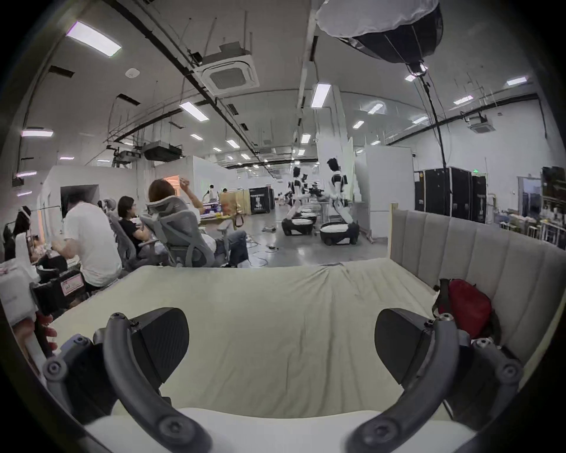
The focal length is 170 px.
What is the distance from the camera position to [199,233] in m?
1.05

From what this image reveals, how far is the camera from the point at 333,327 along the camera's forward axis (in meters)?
0.51

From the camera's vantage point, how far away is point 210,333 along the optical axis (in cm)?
49.8

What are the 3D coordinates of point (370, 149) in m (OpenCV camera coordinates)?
(1.559, -1.366, 2.525)

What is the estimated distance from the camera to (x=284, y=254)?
2.68 meters

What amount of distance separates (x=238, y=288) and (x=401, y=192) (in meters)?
3.12

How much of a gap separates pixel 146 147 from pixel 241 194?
456.6 centimetres

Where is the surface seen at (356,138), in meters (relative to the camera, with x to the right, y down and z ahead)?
(3.141, -3.776, 6.133)

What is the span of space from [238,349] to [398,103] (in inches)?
349.54

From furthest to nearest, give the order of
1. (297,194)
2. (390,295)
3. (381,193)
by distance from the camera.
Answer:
1. (297,194)
2. (381,193)
3. (390,295)

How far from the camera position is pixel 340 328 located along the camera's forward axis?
0.50 m

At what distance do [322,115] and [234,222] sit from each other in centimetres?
541.6

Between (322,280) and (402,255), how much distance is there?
52.9 centimetres

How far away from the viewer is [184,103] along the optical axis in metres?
2.76

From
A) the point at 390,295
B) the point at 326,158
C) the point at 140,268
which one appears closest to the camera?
the point at 390,295

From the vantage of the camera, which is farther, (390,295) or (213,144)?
(213,144)

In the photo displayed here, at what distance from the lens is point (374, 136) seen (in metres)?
6.09

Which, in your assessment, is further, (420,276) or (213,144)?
(213,144)

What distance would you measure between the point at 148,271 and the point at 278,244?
2.45 m

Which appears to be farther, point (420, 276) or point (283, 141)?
point (283, 141)

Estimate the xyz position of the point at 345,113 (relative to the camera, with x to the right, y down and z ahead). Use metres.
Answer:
(2.550, -4.607, 5.532)

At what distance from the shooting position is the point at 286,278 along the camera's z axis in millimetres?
914

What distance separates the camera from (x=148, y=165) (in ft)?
18.36
